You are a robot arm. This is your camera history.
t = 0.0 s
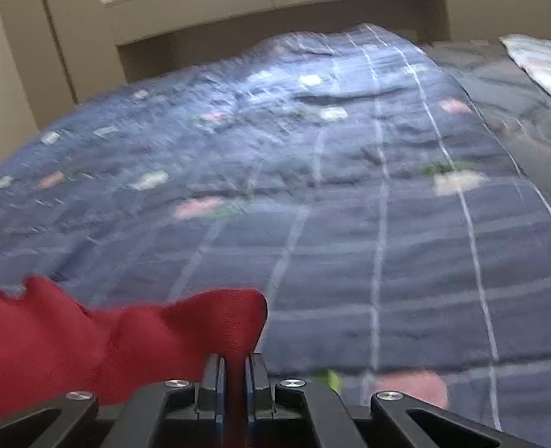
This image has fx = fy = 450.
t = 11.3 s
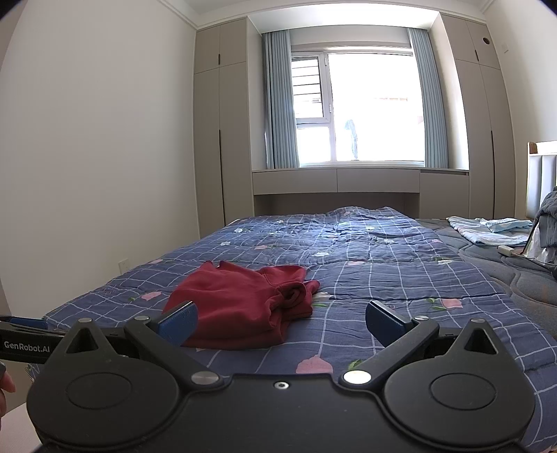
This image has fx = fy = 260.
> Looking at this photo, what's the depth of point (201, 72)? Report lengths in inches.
around 78.3 inches
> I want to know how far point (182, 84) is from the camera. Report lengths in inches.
around 73.6 inches
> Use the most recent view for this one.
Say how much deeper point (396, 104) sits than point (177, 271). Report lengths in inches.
around 61.5 inches
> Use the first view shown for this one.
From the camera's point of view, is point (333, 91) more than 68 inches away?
nope
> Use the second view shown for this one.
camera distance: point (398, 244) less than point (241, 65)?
yep
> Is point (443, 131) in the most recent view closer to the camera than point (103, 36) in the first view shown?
nope
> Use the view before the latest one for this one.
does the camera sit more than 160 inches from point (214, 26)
nope
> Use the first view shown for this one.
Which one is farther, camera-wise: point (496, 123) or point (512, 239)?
point (496, 123)
